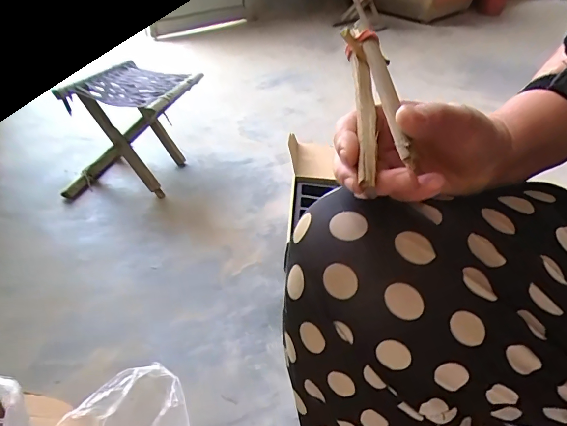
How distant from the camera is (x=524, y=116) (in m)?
0.280

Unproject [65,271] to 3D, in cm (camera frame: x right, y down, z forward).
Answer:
(-47.7, 12.8, 83.5)

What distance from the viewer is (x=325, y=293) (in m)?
0.255

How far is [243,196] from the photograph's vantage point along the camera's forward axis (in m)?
1.042

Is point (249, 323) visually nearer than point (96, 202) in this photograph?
Yes

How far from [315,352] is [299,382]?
1.96 inches

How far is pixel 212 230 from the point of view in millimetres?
940

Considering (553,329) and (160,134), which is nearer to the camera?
(553,329)

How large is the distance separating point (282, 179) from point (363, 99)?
0.890 metres

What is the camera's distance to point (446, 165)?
254 millimetres

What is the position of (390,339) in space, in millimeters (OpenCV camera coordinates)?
(67, 79, 239)

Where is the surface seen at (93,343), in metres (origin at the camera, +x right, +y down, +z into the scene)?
(-0.334, 0.228, 0.671)

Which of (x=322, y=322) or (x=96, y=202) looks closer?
(x=322, y=322)

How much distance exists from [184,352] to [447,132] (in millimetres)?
584

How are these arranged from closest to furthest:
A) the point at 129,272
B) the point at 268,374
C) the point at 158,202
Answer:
the point at 268,374 < the point at 129,272 < the point at 158,202

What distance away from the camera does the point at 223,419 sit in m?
0.573

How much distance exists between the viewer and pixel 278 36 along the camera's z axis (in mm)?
2447

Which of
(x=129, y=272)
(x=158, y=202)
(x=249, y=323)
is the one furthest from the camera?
(x=158, y=202)

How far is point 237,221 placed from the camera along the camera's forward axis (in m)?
0.973

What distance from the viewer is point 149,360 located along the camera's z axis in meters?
0.651

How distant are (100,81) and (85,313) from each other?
613 millimetres

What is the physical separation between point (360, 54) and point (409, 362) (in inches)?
8.51

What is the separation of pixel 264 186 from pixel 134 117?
398mm
